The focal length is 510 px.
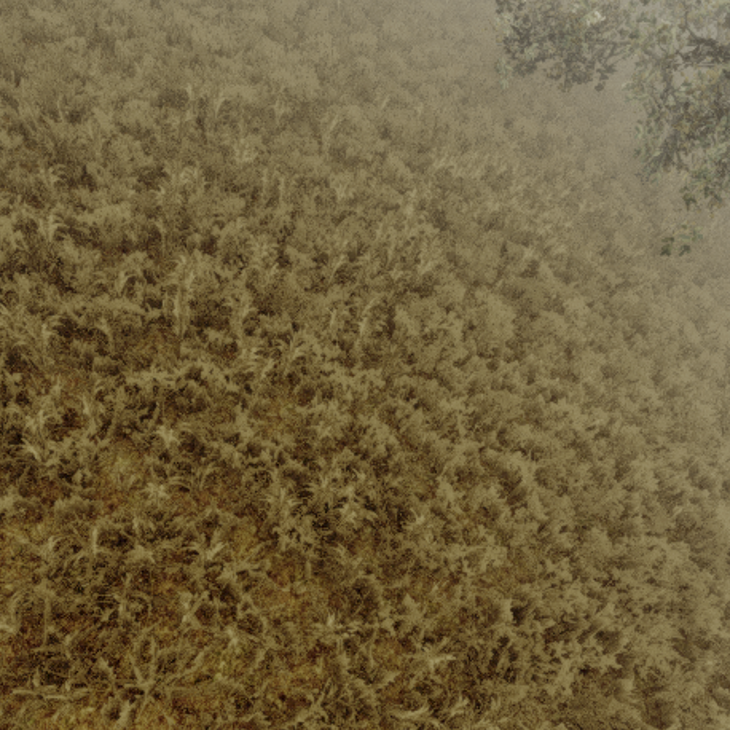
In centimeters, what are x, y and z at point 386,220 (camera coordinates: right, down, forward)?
(37, -225, 831)

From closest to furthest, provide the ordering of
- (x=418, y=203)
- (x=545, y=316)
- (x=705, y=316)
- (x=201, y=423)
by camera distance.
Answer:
(x=201, y=423), (x=545, y=316), (x=418, y=203), (x=705, y=316)

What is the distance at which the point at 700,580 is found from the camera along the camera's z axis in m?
6.16

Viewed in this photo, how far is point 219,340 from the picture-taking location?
6.42 m

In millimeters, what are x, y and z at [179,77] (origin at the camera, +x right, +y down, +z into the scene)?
(-3094, -4789, 9186)

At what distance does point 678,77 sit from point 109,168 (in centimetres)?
2328

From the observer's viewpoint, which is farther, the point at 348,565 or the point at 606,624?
the point at 606,624

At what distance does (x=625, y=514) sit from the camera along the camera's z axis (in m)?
7.14

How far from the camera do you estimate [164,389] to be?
6.11 metres

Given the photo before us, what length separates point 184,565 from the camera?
468 cm

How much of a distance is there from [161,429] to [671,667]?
21.3 feet

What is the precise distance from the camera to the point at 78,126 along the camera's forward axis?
7718mm

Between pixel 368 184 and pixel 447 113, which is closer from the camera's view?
pixel 368 184

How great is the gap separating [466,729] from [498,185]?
1014 centimetres

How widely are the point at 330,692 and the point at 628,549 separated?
457 cm

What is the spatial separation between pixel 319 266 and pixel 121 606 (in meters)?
5.47

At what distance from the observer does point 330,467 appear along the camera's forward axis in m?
5.69

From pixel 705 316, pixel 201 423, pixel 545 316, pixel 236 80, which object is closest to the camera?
pixel 201 423

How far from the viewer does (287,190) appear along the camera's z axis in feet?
27.0

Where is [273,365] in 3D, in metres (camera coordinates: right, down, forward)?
(-1.11, 0.04, 6.34)

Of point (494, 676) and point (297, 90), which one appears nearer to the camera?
point (494, 676)

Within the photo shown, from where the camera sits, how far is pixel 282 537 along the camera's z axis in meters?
5.16

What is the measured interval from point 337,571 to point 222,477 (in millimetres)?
1673
